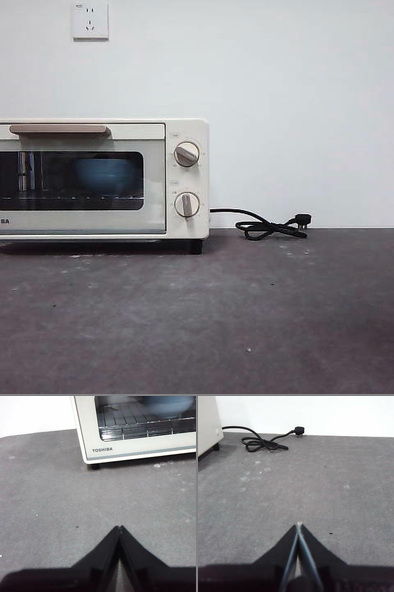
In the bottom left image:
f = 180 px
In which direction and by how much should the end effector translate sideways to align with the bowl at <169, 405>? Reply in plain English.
Centering the tool tip on the bowl at <169, 405> calls for a sideways translation of 9.5 centimeters to the right.

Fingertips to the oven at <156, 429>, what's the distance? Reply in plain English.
Measured from the fingertips, the oven at <156, 429> is 31.2 centimeters away.

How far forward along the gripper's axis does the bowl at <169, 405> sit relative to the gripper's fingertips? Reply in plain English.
The remaining forward travel before the fingers are even with the bowl at <169, 405> is 29.1 centimeters.

